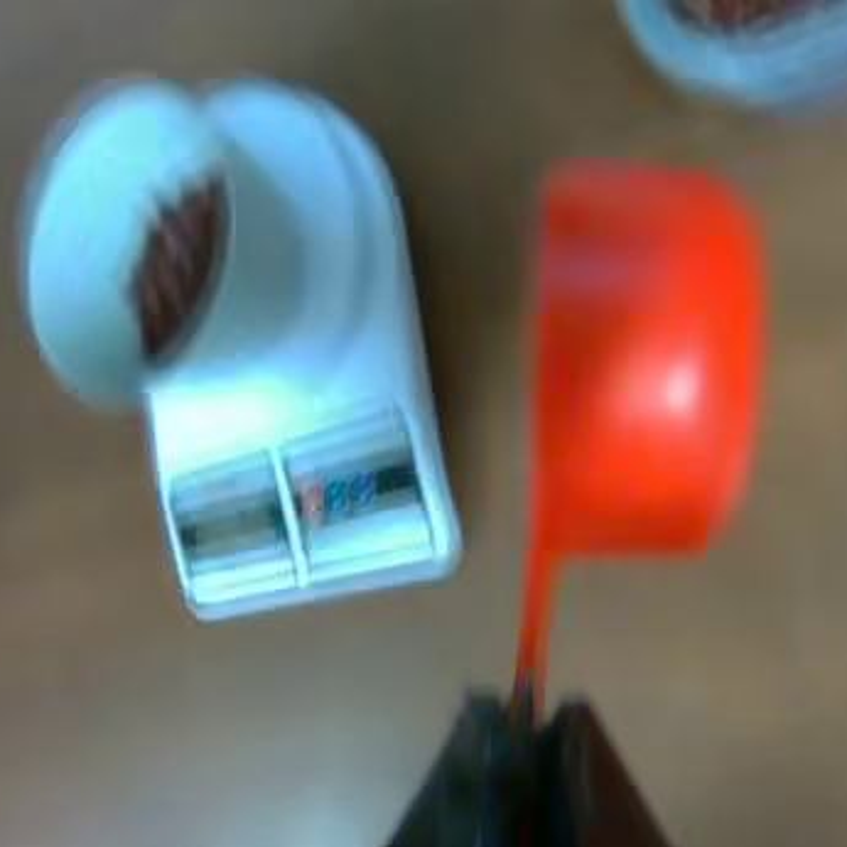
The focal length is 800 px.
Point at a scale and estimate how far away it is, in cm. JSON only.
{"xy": [224, 310], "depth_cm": 28.8}
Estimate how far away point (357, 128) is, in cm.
34.0
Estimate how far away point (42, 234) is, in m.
0.332
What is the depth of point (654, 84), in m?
0.304
